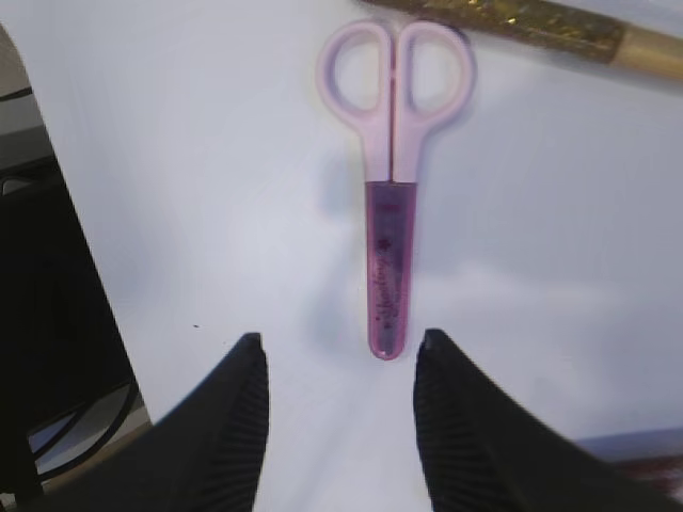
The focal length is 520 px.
What's the straight distance from the surface at column 57, row 446 over to the surface at column 174, row 131, in mm? Tell me briefly. That's roughly 342 mm.
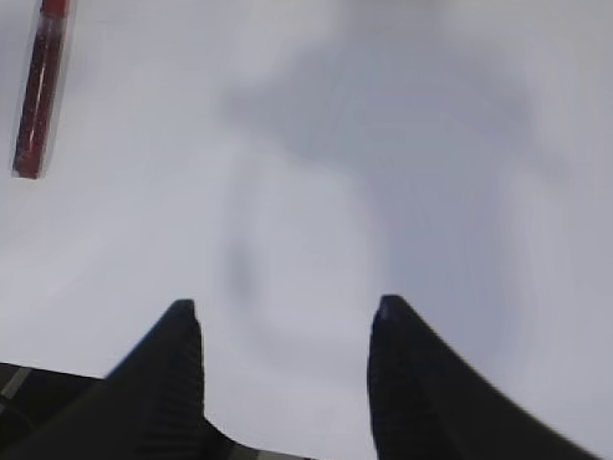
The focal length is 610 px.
What's the straight distance from the surface at column 249, row 262 over to the surface at column 423, row 203, in mm? Tell me briefly. That's roughly 106 mm.
